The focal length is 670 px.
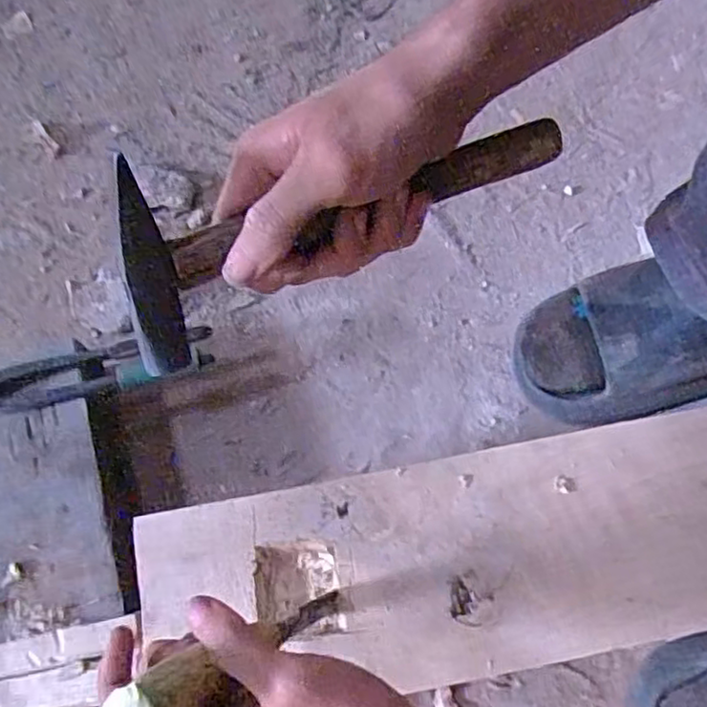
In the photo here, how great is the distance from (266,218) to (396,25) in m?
0.644

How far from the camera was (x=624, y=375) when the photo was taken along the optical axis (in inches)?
18.55

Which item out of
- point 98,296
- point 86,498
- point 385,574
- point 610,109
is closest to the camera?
point 385,574

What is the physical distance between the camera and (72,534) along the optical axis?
49.7 cm

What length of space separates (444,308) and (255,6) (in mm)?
459

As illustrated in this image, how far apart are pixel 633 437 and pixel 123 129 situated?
0.613 metres

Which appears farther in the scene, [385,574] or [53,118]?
[53,118]

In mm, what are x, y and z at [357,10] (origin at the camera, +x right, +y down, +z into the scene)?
(5, -413, 806)

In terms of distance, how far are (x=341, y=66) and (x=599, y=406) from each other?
20.15 inches

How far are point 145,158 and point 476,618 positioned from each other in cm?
55.8

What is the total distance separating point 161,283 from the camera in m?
0.276

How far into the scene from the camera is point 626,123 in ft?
2.347

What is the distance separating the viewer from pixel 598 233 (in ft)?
2.175

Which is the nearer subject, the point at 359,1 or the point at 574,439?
the point at 574,439

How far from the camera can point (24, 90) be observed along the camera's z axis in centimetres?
77.3

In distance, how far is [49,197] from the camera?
2.369 feet

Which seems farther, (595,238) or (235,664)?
(595,238)

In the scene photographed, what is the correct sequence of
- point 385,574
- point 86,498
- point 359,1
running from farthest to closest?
1. point 359,1
2. point 86,498
3. point 385,574

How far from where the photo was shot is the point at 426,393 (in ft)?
1.998

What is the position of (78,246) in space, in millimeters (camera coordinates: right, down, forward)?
(-285, -112, 694)

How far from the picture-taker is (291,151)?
0.872 feet

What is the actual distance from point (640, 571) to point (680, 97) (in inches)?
21.34

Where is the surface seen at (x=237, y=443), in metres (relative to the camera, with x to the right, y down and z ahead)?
(-0.103, 0.080, 0.595)
